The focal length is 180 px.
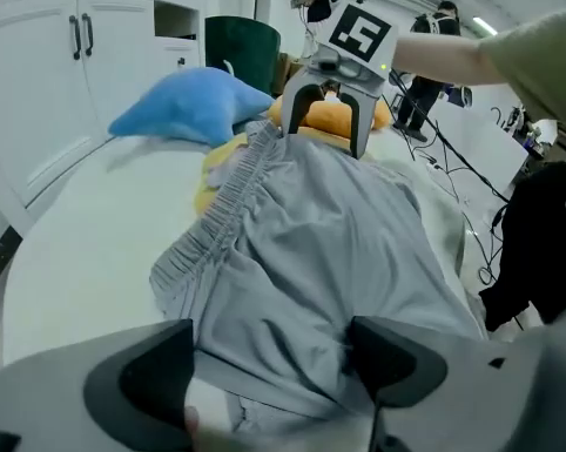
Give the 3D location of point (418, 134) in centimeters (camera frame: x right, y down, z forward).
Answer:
(145.5, -99.8, 152.8)

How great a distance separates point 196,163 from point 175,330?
282 millimetres

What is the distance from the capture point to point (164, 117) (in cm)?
27.1

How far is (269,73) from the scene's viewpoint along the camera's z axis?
112.2 cm

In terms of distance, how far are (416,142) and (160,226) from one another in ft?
6.500

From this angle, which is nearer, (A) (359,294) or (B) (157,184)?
(A) (359,294)

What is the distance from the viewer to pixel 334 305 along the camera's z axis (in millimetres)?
98

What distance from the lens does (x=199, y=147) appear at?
31.5 cm

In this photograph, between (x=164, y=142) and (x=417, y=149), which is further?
(x=417, y=149)

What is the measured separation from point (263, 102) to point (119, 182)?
1.173 feet

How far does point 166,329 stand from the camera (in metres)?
0.065

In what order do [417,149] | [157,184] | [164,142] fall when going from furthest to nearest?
[417,149]
[164,142]
[157,184]

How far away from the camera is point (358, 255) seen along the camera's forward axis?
0.118 meters

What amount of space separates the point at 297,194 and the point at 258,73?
147.1 cm

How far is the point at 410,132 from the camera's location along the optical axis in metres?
1.527

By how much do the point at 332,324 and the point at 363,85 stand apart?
258 millimetres

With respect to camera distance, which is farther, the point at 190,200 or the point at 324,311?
the point at 190,200

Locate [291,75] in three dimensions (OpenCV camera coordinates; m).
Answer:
(0.108, -1.795, 1.760)

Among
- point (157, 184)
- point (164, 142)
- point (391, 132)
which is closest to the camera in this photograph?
point (157, 184)

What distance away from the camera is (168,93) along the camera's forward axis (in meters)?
0.256

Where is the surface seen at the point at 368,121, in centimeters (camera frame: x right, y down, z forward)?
(10.8, -13.4, 19.6)

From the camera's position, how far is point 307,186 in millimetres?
145

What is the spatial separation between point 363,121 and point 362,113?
11 mm
